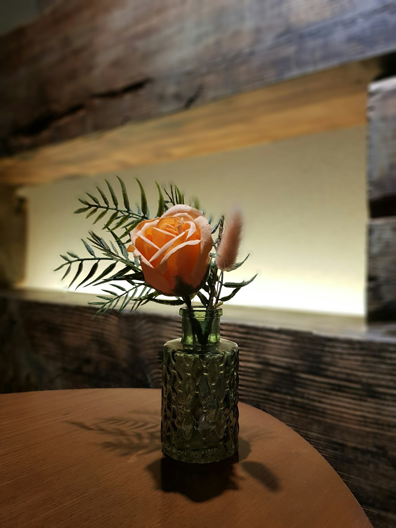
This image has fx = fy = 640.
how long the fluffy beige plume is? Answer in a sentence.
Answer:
The overall length of the fluffy beige plume works out to 4.7 centimetres.
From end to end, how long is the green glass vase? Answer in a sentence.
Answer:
End to end, the green glass vase spans about 11.6 centimetres.
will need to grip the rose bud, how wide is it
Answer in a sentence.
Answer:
To grasp the rose bud, the gripper must open about 6.4 centimetres.
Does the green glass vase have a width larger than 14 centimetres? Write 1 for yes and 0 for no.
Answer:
0
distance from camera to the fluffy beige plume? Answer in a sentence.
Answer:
The distance between the lens and the fluffy beige plume is 46.8 centimetres.
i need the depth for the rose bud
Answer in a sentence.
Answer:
The distance between the camera and the rose bud comes out to 45.1 centimetres.
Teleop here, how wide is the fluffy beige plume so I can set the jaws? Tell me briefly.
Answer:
Measured across, the fluffy beige plume comes to 1.4 centimetres.
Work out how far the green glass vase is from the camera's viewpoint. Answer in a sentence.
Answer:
From the viewpoint of this photo, the green glass vase is 48.0 centimetres away.
